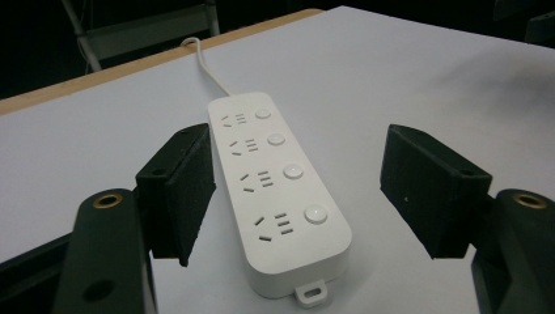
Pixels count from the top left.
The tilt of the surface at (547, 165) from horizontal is 0 deg.
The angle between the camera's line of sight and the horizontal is 41 deg.
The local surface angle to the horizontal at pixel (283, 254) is 1 deg.
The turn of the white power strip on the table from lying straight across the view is 73 deg.
